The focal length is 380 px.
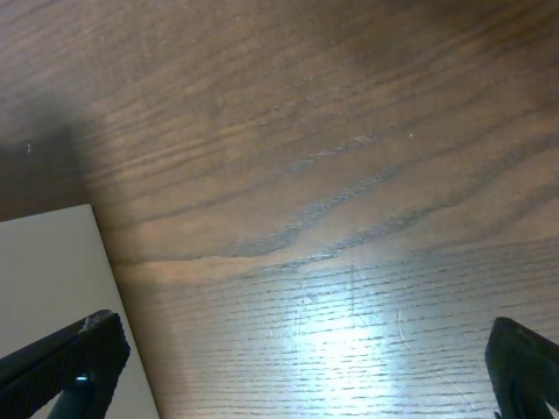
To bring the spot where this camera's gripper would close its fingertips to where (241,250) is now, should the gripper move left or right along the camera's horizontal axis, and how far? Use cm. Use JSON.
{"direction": "left", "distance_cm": 2.8}

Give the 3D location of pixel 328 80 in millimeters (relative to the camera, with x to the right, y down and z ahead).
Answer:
(26, -66, 192)

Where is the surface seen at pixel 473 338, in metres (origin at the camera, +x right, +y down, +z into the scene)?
(0.100, 0.066, 0.188)

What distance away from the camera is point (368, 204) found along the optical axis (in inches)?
7.71

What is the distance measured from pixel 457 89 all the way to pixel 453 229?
6.7cm

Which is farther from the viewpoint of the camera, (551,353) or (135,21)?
(135,21)

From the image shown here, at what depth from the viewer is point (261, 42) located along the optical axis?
0.662 feet

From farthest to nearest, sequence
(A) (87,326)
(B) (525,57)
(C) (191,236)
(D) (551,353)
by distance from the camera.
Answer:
(C) (191,236) > (B) (525,57) > (A) (87,326) > (D) (551,353)

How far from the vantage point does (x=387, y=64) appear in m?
0.180

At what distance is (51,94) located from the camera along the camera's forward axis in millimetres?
263

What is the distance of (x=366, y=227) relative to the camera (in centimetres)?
19.8

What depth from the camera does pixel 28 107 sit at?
0.895ft

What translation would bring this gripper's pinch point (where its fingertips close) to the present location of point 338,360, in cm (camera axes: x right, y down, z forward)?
(2.9, 5.3, 12.4)

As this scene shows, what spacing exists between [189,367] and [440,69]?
239mm

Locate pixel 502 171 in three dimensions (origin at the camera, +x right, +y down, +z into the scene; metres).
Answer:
(0.104, -0.018, 0.170)

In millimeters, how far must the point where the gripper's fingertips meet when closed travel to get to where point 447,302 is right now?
126

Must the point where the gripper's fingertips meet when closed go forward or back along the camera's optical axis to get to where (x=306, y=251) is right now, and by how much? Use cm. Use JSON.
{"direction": "forward", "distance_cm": 11.9}

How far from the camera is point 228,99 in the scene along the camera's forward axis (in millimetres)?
215

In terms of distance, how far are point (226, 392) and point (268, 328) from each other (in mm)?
61

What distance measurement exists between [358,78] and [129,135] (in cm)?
14.7

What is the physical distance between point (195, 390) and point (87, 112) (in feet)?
0.659

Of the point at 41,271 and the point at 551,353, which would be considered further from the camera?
the point at 41,271

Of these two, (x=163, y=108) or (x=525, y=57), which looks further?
(x=163, y=108)

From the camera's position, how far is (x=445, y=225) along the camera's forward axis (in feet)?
0.601

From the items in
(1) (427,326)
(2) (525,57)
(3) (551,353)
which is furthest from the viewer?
(1) (427,326)

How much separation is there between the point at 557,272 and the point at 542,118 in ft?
0.237

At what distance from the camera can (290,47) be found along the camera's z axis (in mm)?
196
